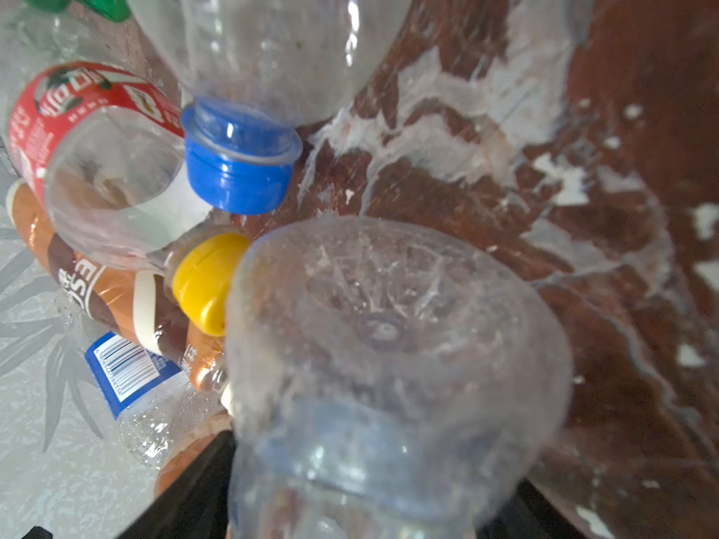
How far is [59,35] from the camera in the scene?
0.105m

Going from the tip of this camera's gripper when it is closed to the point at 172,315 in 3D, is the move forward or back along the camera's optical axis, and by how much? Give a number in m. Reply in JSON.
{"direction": "forward", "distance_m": 0.037}

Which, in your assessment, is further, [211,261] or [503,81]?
[211,261]

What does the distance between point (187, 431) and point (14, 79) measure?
16.8 cm

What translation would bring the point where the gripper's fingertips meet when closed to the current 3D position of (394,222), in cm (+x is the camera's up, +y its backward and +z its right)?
(6.5, 0.1, 1.5)

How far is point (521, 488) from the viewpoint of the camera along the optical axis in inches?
2.76

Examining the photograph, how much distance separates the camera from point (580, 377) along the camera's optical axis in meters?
0.075

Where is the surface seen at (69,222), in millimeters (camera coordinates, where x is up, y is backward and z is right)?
(14, -92, -92)

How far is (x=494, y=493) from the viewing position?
7.3 cm

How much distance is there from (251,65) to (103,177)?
6.7 cm

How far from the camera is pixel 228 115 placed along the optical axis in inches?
2.75

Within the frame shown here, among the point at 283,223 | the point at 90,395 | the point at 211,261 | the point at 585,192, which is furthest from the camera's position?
the point at 90,395

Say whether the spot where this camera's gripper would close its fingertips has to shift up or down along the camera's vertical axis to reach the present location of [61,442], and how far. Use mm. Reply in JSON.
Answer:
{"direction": "down", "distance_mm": 220}

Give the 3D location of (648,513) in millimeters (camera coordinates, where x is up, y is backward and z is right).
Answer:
(-55, -75, 69)

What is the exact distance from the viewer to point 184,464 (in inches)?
5.33

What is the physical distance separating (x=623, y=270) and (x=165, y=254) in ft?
0.395

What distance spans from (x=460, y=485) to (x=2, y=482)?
71.3 centimetres

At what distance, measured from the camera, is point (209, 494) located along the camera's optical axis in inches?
2.83

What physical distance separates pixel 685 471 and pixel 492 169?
7.5 cm

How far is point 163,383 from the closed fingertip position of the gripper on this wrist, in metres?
0.136

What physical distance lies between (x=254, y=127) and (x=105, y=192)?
0.054 m

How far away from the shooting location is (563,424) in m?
0.081

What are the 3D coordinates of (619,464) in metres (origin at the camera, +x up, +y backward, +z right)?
(-0.044, -0.076, 0.063)

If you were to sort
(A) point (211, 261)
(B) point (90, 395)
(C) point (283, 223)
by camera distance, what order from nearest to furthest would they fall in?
(A) point (211, 261) → (C) point (283, 223) → (B) point (90, 395)

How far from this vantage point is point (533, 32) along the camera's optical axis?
0.062m

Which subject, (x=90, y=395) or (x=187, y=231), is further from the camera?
(x=90, y=395)

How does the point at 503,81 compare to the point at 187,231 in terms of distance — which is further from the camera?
the point at 187,231
